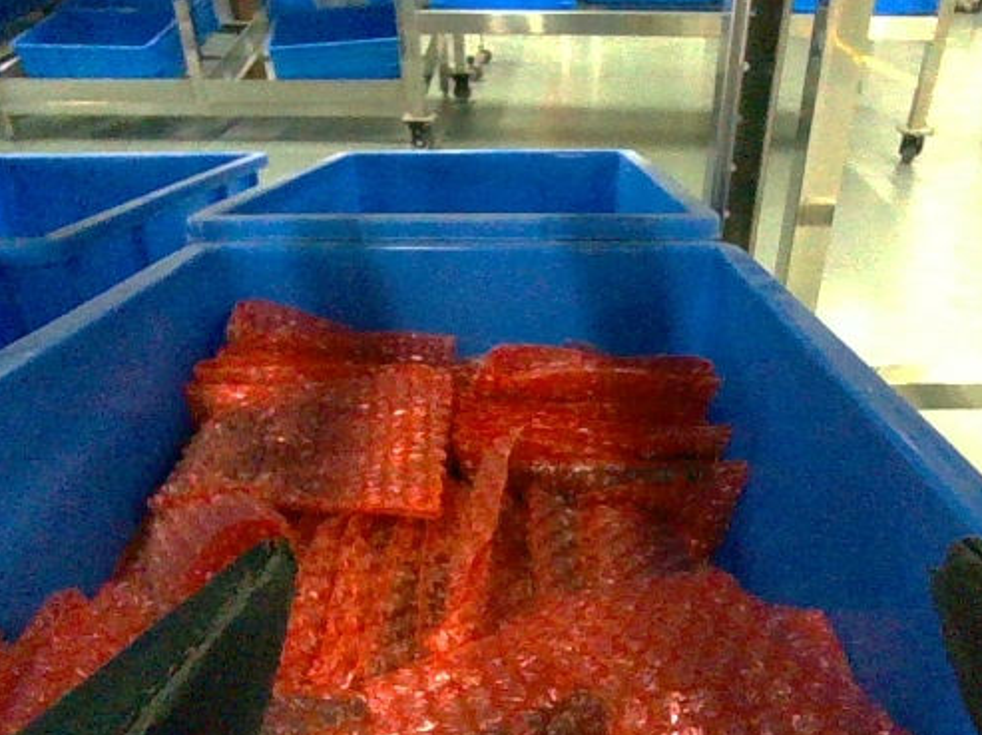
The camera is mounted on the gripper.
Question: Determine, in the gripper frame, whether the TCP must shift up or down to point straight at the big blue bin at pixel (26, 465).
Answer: down

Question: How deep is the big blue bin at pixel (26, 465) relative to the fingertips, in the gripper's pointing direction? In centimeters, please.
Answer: 17.1cm

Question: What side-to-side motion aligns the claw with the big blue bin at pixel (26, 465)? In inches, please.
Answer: left by 8.2in

